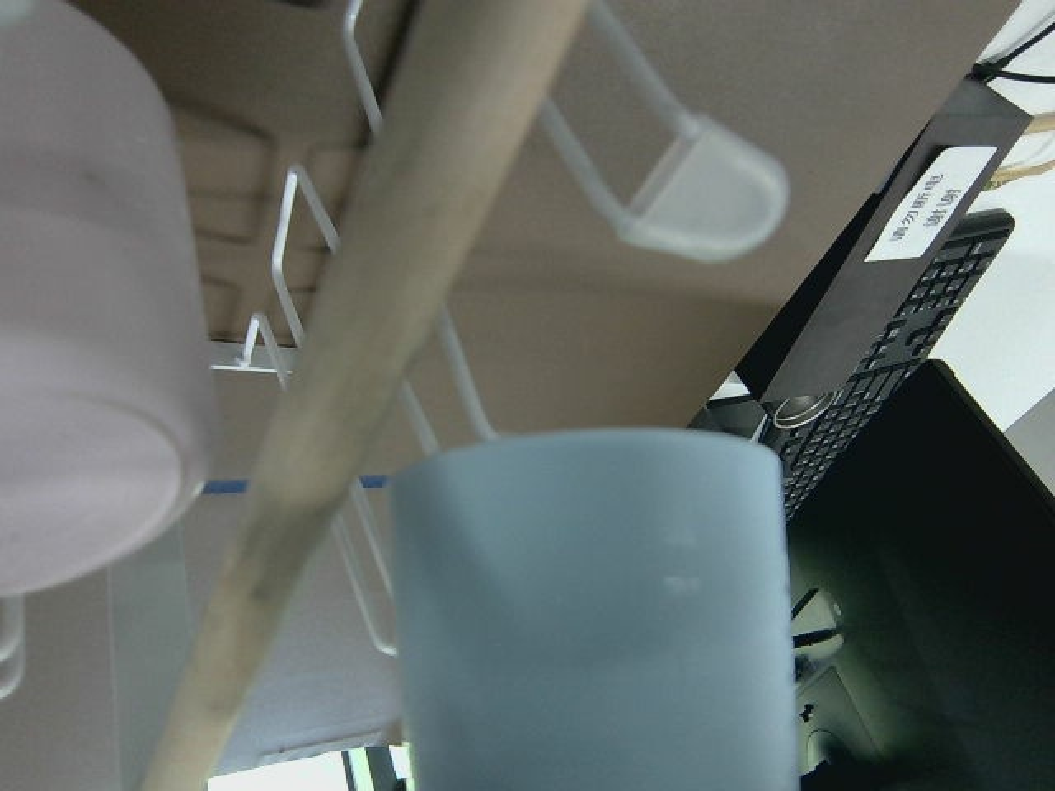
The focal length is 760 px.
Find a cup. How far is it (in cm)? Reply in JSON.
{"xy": [595, 608], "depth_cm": 9.9}
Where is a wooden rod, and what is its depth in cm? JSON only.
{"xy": [482, 61], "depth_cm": 6.6}
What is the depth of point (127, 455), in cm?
10.9
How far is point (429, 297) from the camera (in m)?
0.084
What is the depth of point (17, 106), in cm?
11.2
